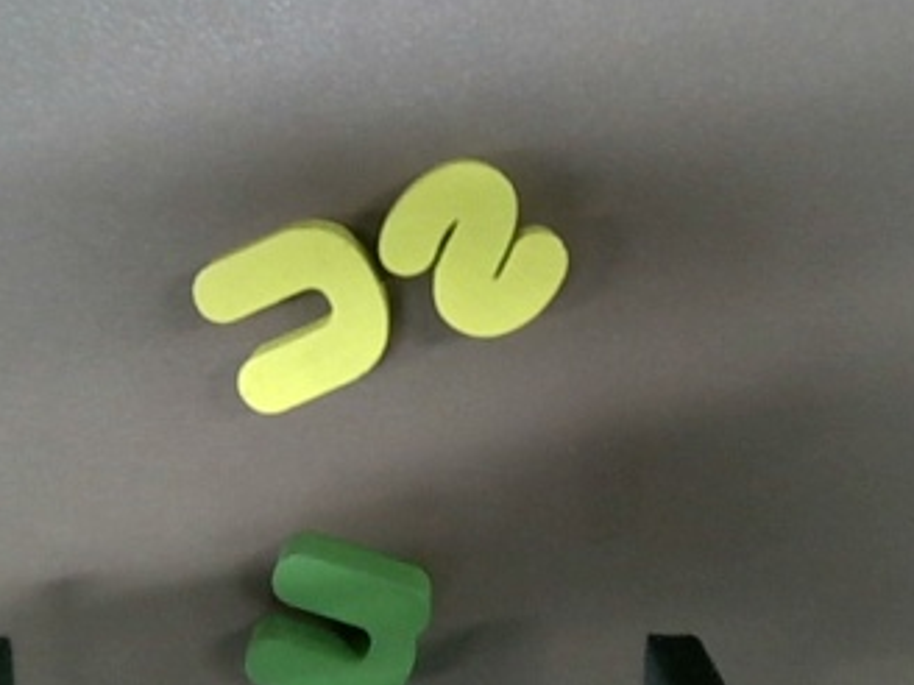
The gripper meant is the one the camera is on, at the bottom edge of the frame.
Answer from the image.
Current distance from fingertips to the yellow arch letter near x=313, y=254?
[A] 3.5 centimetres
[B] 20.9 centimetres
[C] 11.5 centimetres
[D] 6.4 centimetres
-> [D]
